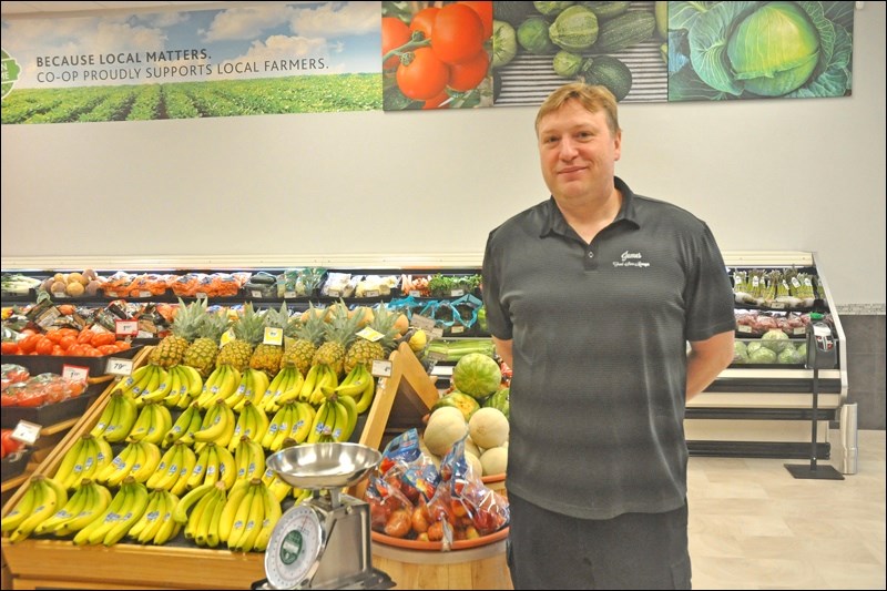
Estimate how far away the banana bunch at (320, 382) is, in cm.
268.0
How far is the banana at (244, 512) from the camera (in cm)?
211.9
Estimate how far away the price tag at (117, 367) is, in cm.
268.0
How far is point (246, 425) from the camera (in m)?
2.57
